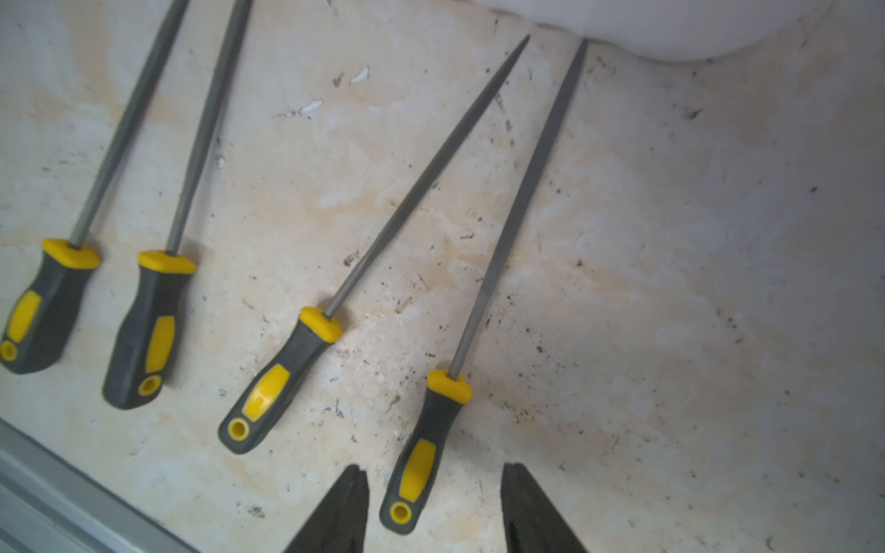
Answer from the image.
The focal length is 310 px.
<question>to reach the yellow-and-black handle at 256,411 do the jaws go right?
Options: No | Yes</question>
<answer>No</answer>
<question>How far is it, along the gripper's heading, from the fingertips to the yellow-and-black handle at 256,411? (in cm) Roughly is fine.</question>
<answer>2 cm</answer>
